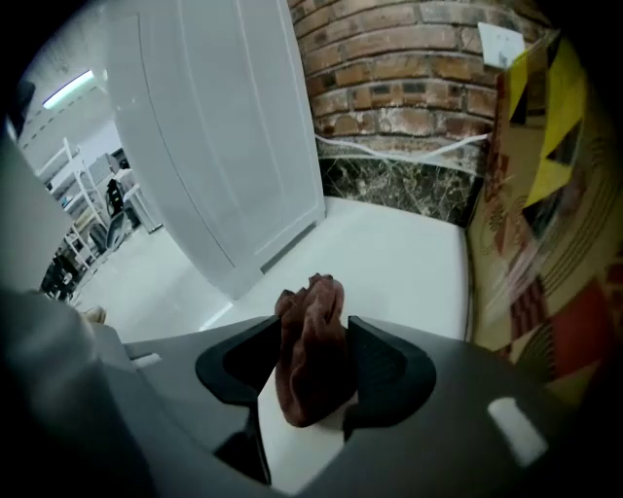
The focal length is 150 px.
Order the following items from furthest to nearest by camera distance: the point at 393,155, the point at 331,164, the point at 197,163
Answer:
1. the point at 331,164
2. the point at 393,155
3. the point at 197,163

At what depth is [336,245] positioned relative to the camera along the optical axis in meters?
0.290

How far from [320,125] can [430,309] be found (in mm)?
483

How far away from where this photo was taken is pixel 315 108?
0.319 meters

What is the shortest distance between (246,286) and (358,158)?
1.274 feet

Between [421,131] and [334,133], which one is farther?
[334,133]

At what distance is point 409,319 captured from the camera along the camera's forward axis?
0.153 m

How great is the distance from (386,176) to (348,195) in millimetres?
125

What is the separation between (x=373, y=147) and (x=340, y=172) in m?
0.115

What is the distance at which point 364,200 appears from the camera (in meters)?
0.390

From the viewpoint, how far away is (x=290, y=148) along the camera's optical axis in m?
0.220

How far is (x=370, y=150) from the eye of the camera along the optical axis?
30.8 centimetres

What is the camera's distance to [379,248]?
0.849ft

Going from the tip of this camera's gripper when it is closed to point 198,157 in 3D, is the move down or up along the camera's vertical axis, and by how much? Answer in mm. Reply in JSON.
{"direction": "up", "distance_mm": 159}

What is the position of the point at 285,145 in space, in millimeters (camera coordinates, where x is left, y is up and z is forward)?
(46, 164, 212)

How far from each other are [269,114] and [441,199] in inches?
14.40

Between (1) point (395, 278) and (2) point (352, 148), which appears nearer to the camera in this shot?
(1) point (395, 278)

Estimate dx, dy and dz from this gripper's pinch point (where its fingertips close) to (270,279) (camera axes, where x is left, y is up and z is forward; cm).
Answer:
(7.2, -1.0, 15.1)

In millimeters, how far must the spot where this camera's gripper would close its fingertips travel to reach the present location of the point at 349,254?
178

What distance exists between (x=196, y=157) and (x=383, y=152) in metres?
0.360

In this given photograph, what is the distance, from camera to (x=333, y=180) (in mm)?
418

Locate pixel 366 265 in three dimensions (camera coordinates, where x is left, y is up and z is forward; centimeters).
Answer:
(-8.9, -3.4, 23.8)

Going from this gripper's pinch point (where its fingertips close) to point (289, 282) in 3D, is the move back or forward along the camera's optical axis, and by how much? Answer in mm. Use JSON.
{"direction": "forward", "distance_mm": 139}

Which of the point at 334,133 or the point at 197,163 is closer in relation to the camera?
the point at 197,163

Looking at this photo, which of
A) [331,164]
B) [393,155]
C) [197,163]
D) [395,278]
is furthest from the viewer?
[331,164]

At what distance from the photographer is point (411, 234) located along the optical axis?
0.867ft

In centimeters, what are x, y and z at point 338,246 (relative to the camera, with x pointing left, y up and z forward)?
(-4.9, -0.3, 28.6)
